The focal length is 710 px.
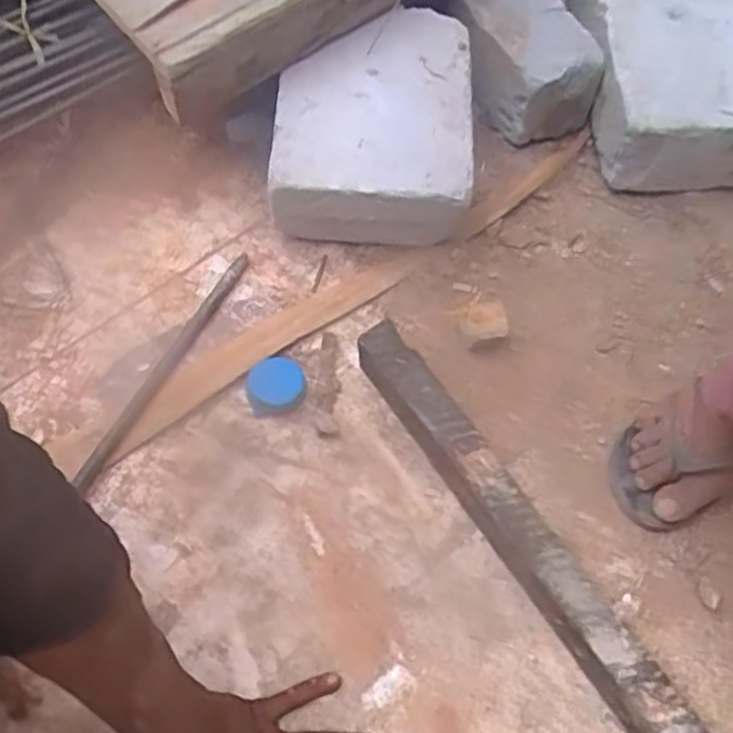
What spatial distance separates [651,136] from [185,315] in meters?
0.499

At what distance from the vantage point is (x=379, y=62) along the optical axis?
735 mm

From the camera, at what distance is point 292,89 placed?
70.8 centimetres

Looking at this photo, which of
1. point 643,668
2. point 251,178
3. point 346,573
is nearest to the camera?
point 643,668

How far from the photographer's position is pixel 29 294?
0.738 metres

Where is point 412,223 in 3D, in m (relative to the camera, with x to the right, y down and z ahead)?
(0.046, -0.142, 0.705)

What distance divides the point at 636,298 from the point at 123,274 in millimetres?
539

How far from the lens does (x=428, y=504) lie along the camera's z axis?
64.2 cm

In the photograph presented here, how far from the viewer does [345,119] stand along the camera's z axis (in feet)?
2.321

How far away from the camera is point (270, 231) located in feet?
2.513

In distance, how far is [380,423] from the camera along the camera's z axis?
2.223 feet

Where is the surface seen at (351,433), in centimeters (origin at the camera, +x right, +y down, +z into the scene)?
(-1.5, 6.4, 67.7)

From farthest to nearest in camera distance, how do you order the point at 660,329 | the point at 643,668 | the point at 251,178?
1. the point at 251,178
2. the point at 660,329
3. the point at 643,668

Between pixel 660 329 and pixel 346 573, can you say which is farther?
pixel 660 329

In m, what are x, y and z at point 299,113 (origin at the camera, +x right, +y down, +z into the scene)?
(-0.067, -0.252, 0.706)

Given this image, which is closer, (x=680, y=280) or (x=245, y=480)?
(x=245, y=480)

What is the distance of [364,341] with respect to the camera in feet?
2.091

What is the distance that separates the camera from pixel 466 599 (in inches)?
23.94

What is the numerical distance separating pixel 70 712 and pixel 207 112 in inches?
21.19

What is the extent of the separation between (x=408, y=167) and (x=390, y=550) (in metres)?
0.355

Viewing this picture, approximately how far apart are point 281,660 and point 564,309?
1.421 ft

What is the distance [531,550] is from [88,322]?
0.489 m

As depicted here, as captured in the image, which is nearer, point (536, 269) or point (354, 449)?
point (354, 449)
